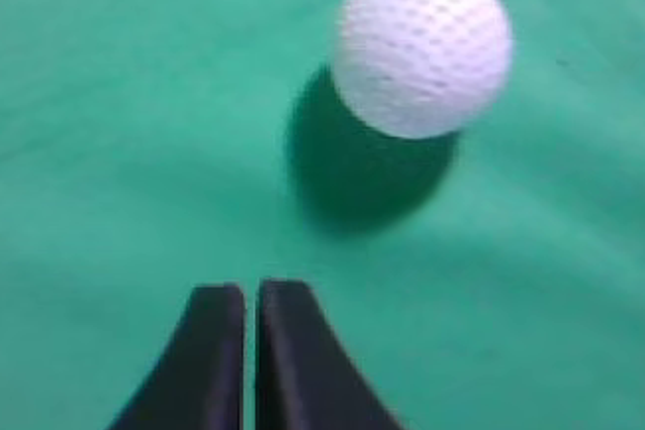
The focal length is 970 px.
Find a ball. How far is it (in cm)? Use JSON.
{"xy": [422, 60], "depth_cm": 20.2}
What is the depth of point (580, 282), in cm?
23.0
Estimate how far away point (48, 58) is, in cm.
24.4
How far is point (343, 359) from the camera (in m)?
0.096
